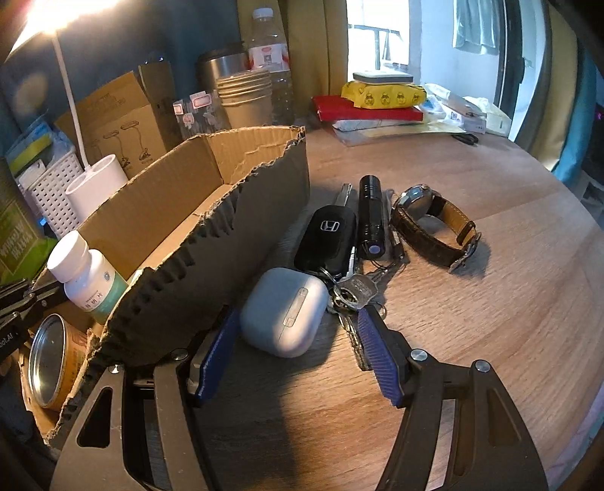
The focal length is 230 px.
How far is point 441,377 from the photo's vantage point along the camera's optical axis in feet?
0.19

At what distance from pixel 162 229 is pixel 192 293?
13.2 cm

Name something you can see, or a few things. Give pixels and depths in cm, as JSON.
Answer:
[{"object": "white earbud case", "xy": [285, 312], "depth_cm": 12.2}, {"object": "leather-strap watch", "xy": [434, 223], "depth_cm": 18.1}, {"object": "black flashlight", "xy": [372, 217], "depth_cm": 17.1}]

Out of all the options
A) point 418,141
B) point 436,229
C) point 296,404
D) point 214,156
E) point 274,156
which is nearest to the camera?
point 296,404

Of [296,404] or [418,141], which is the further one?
[418,141]

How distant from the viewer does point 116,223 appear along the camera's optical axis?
15.4cm

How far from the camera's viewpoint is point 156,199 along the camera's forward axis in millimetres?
186

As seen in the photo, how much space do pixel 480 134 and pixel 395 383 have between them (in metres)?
0.51

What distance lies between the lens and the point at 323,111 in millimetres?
312

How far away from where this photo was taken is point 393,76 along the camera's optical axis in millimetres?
272

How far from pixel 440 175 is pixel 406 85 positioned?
0.604ft

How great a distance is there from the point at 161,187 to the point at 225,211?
0.426 feet

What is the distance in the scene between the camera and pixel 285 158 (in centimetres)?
14.4

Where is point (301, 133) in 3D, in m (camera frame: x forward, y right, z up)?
(0.159, 0.002, 0.085)

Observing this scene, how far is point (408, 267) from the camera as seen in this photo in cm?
15.6

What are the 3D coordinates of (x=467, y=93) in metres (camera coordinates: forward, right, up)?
(1.456, 1.668, 1.519)

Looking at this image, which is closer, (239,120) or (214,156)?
(214,156)

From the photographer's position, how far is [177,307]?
95 mm
